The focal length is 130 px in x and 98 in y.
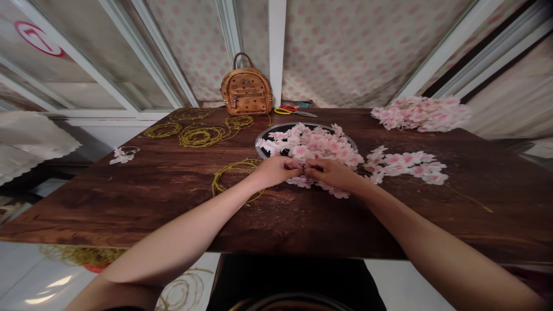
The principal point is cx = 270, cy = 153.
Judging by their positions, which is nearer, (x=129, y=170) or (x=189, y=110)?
(x=129, y=170)

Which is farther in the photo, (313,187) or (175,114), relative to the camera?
(175,114)

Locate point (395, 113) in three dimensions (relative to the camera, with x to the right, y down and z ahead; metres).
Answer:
(0.440, -0.186, 0.473)

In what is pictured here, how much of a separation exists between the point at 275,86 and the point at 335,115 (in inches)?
12.25

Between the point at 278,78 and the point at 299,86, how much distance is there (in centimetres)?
17.1

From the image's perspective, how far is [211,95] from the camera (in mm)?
725

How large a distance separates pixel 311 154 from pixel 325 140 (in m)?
0.062

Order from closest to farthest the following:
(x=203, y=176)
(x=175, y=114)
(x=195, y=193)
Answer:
(x=195, y=193), (x=203, y=176), (x=175, y=114)

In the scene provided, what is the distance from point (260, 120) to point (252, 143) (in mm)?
183

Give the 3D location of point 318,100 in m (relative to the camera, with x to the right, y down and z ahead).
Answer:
(0.277, -0.403, 0.766)

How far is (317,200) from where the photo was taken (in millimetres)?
281

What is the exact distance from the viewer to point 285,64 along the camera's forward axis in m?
0.614

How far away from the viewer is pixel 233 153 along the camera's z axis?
0.404 m

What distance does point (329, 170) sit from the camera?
0.262 meters

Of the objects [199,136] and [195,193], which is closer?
[195,193]

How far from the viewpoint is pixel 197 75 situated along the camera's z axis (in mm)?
630

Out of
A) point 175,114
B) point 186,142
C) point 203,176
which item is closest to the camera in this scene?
point 203,176

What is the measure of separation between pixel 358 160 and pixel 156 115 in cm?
104.2

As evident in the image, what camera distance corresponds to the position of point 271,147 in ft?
1.194

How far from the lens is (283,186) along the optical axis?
312 mm

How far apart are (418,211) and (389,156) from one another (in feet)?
0.516

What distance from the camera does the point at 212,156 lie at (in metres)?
0.394

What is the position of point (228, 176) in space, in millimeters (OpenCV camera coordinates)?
(-104, 75, 336)
